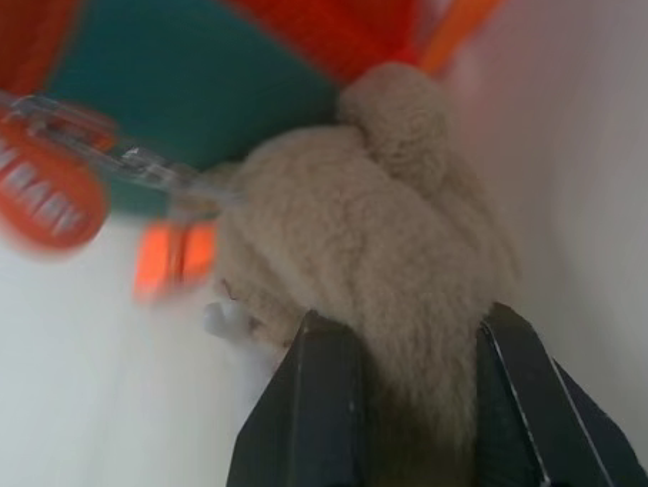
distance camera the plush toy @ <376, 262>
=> 0.079 metres
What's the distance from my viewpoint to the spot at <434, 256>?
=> 0.080 metres
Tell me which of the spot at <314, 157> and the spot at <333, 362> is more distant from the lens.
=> the spot at <314, 157>
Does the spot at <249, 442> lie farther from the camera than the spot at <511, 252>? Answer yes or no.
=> no
